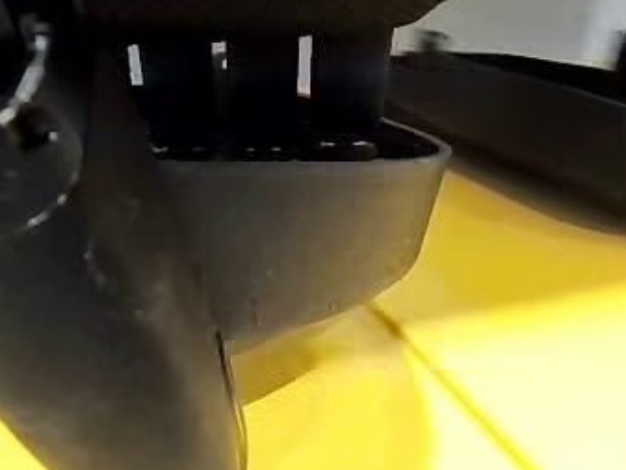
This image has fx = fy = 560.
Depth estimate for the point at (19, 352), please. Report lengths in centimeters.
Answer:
Approximately 5.6 centimetres.
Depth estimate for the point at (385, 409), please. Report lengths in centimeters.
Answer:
Approximately 14.6 centimetres.
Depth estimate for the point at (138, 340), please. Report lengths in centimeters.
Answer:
Approximately 6.2 centimetres.
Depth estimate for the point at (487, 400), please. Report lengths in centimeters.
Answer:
Approximately 15.3 centimetres.
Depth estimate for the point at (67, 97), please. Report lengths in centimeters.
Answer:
Approximately 5.1 centimetres.
